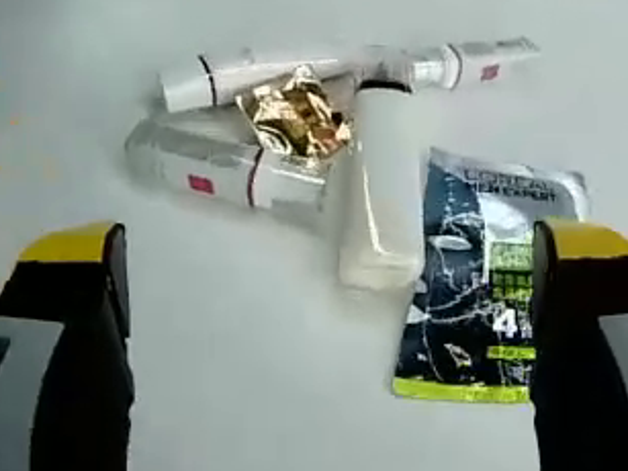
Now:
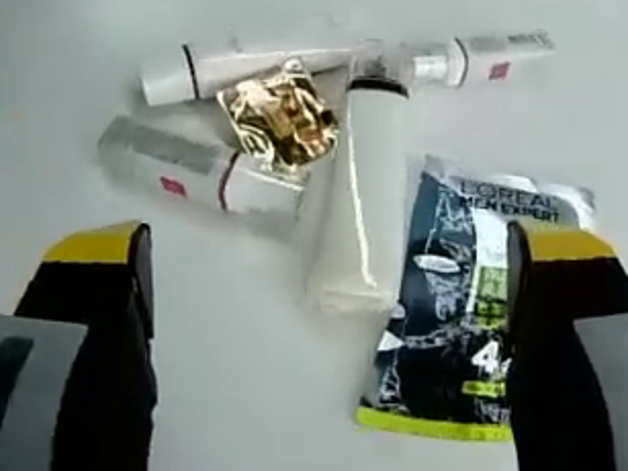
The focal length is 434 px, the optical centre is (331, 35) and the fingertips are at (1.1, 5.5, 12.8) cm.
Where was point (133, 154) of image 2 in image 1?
[160, 153]
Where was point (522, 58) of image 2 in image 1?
[511, 60]
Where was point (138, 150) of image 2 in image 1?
[164, 149]
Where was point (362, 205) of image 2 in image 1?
[380, 195]
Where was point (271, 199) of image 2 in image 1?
[295, 192]
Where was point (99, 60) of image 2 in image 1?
[110, 71]
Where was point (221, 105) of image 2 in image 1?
[240, 109]
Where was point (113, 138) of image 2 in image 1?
[140, 139]
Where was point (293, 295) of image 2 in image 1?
[323, 277]
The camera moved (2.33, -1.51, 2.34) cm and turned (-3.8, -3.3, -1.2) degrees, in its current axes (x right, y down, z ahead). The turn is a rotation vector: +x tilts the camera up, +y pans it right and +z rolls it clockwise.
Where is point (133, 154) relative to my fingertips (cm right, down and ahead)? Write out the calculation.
Match in image 1: (160, 153)
Lens distortion: too large to triangulate
Estimated depth ≈ 21.4 cm
Right of the camera ≈ -10.8 cm
Down from the camera ≈ 6.5 cm
Offset = (right, down, depth) - fingertips = (-10.8, 6.5, 21.4) - (1.1, 5.5, 12.8) = (-11.9, 1.0, 8.6) cm
Between the fingers? no
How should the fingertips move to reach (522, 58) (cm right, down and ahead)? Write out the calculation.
Match in image 1: (511, 60)
Lens distortion: large, but it has little effect on this depth
With the camera's turn undone = (511, 60) rotated by (3.8, 3.3, 1.2) degrees = (540, 36)
Disparity in y = 36 - 58 = -22 px
Pixels from centre = 36 - 35 = 1 px
Depth = (focal length · move down - pixels from centre · move ahead) / disparity = (434 · (-1.51) - 1 · 2.34) / (-22) = (-655.34 - 2.34) / (-22) = -657.68 / (-22) = 29.9 cm
Right of the camera ≈ 14.2 cm
Down from the camera ≈ 1.7 cm
Offset = (right, down, depth) - fingertips = (14.2, 1.7, 29.9) - (1.1, 5.5, 12.8) = (13.1, -3.8, 17.1) cm
Between the fingers? no
